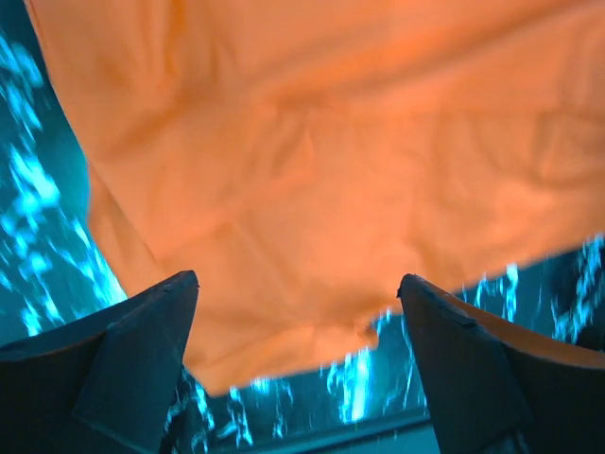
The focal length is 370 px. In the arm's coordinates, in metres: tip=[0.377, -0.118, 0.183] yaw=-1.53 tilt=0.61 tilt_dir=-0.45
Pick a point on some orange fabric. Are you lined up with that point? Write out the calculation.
Orange fabric: pixel (307, 151)
Where the gripper would land if lowered vertically: (239, 192)
Error right in the picture ≈ 0.057 m
Error up in the picture ≈ 0.030 m
Picture right, in the arm's axes = (cos(yaw), sin(yaw)) = (cos(-1.53), sin(-1.53)) = (0.041, -0.999)
Picture up, in the arm's axes = (-sin(yaw), cos(yaw)) = (0.999, 0.041)
Move = error right × picture right + error up × picture up = 0.057 × (0.041, -0.999) + 0.030 × (0.999, 0.041) = (0.032, -0.056) m
Target = tip + move = (0.377, -0.118) + (0.032, -0.056) = (0.409, -0.174) m
Distance to move = √(0.032² + (-0.056)²) = 0.064 m
Lined up (within 0.02 m)? 0.064 ≥ 0.02, so no
